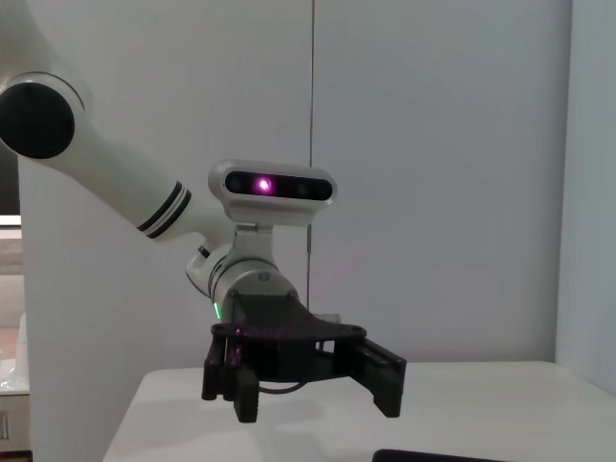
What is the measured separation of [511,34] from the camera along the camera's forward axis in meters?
0.820

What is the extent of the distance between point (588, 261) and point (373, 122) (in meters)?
0.345

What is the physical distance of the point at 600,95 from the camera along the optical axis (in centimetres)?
76.4

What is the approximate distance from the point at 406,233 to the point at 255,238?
39.8cm

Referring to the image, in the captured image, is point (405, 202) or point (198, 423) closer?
point (198, 423)

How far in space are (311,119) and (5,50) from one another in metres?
0.432

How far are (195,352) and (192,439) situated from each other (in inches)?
8.90

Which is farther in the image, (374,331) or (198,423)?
(374,331)

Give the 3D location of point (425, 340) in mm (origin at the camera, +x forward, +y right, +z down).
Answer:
(864, 165, 159)

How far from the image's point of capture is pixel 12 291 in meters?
3.641

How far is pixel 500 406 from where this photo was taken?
28.10 inches

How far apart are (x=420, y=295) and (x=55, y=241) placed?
510 mm

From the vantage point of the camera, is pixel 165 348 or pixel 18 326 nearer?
pixel 165 348

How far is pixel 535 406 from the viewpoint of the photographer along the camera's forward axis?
0.714m

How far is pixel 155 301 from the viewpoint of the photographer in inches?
31.69

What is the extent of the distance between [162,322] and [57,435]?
213 mm

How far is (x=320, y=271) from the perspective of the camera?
830mm

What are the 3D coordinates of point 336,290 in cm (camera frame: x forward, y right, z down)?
(83.7, 3.2, 8.3)

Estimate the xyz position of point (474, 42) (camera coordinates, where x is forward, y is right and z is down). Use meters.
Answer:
(0.816, 0.222, -0.264)

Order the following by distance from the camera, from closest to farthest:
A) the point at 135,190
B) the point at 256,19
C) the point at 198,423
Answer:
the point at 135,190, the point at 198,423, the point at 256,19

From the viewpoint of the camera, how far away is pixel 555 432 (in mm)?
644

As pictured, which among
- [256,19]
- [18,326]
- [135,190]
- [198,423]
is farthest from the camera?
[18,326]

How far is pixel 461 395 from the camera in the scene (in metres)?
0.750
